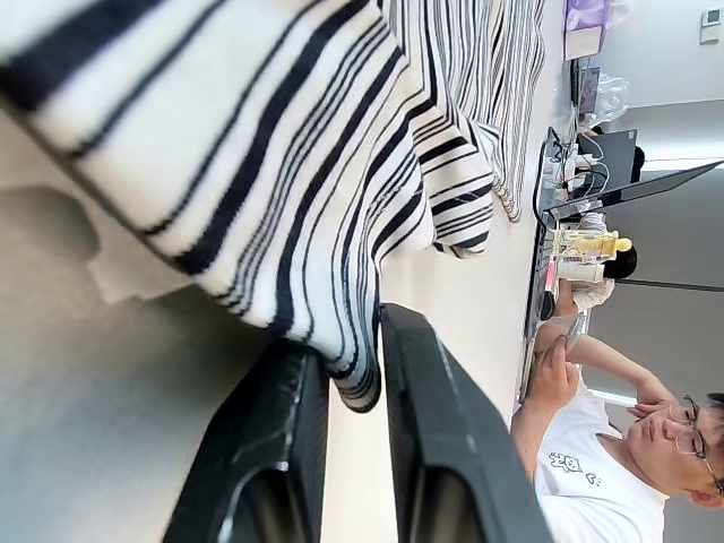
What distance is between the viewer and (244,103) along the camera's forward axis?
61 mm

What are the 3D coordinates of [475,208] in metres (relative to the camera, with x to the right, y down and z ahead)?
(0.043, -0.032, 0.128)

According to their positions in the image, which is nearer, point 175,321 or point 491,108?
point 175,321

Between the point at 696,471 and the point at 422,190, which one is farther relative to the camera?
the point at 696,471

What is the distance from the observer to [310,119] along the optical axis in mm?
67

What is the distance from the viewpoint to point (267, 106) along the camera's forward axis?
0.204 ft

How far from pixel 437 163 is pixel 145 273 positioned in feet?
0.31

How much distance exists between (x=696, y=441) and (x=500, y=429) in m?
1.04

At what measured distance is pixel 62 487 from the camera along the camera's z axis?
61mm

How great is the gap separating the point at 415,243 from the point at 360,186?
1.34 inches

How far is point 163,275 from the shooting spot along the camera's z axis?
68mm

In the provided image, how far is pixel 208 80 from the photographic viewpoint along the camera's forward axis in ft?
0.19

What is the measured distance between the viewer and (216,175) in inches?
2.30

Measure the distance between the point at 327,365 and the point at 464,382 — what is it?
29mm

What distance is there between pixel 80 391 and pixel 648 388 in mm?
1117

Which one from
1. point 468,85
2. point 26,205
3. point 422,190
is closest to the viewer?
point 26,205

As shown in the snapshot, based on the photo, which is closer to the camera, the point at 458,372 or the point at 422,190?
the point at 458,372

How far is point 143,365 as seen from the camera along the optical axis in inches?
2.70

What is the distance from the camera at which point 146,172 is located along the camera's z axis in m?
0.05

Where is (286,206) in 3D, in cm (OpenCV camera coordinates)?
(-1.4, -1.7, 6.5)

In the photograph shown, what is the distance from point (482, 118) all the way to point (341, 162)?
153 millimetres

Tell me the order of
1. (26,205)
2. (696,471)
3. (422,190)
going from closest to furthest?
(26,205) < (422,190) < (696,471)

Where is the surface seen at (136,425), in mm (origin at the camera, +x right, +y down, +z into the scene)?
(-45, 27, 69)
